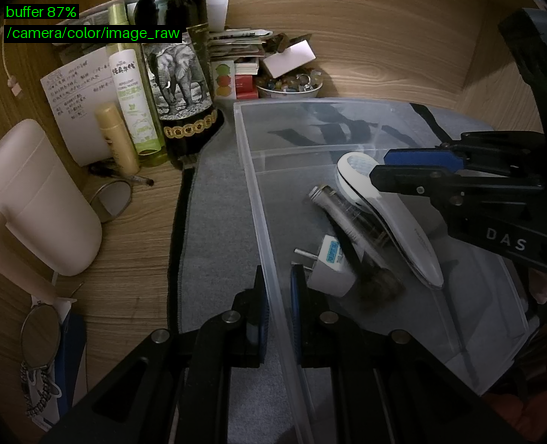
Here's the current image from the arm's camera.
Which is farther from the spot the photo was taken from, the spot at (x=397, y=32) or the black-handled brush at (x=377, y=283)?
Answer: The spot at (x=397, y=32).
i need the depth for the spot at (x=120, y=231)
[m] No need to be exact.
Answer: ~0.21 m.
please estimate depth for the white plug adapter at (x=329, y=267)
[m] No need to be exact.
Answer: ~0.14 m.
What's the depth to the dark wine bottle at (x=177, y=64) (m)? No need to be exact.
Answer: ~0.16 m.
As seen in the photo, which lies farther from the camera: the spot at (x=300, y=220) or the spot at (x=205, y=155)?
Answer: The spot at (x=205, y=155).
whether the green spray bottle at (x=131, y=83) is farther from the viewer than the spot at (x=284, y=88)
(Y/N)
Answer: N.
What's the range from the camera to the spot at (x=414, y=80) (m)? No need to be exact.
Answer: ~0.37 m.
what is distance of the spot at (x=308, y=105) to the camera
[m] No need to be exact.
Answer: ~0.19 m.
